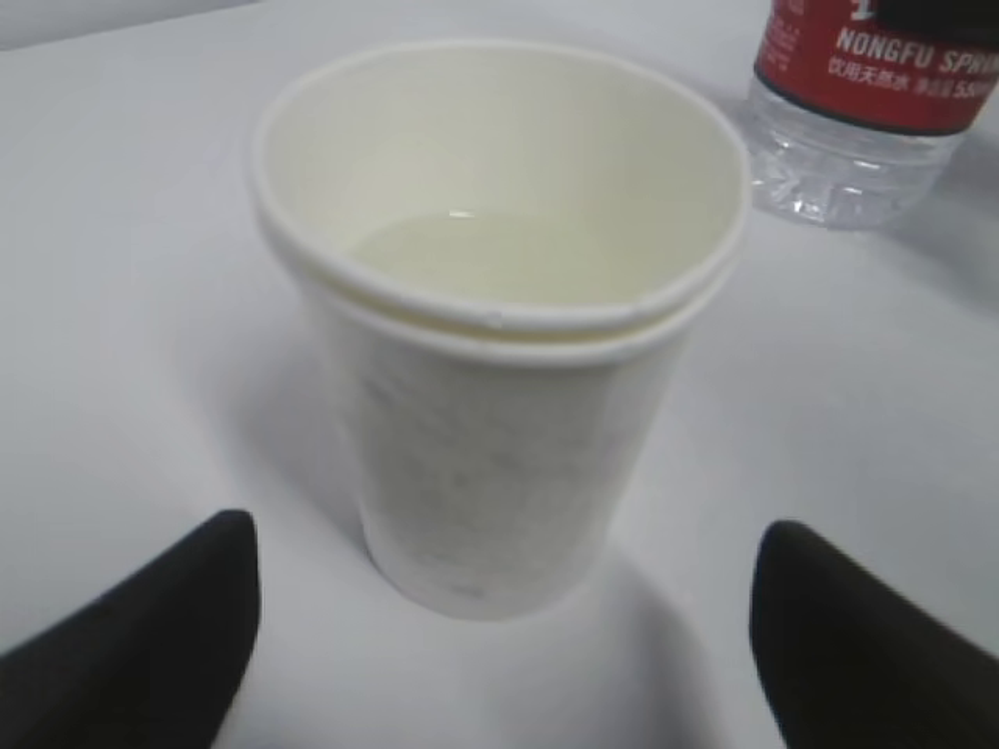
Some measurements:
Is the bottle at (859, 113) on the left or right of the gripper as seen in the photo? Right.
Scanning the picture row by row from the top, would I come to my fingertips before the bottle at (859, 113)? No.
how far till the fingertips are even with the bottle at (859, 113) 5.3 in.
